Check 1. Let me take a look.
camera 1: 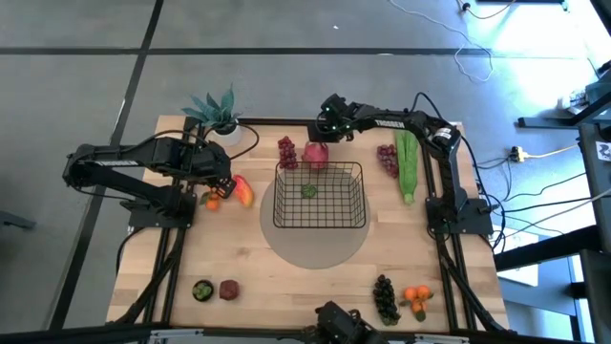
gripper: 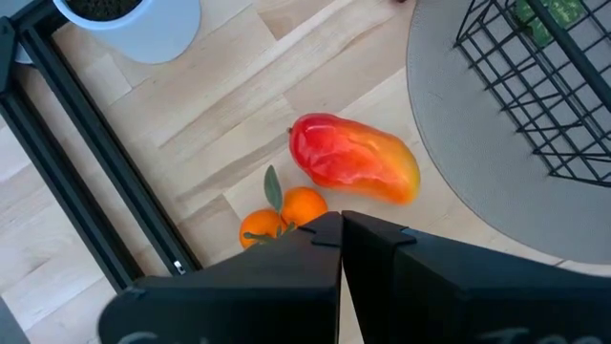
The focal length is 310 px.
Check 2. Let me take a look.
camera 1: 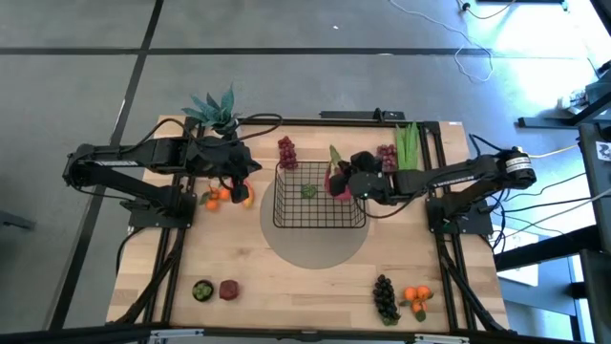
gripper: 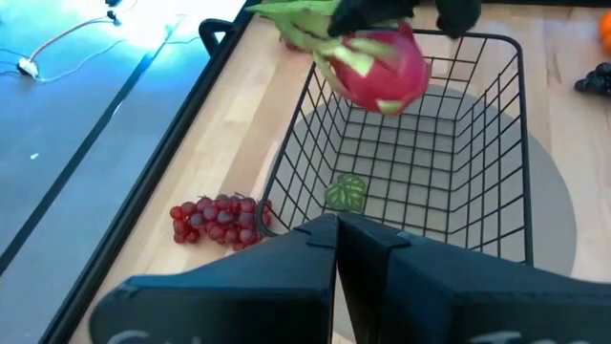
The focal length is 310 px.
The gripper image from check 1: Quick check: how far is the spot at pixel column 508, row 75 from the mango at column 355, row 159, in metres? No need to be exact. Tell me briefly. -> 0.18 m
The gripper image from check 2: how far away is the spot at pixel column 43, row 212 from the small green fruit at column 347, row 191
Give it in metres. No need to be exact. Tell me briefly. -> approx 1.67 m
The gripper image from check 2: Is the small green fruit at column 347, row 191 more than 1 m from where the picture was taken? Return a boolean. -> False
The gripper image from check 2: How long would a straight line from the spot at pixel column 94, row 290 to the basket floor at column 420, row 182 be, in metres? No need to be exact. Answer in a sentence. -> My estimate is 0.45 m.
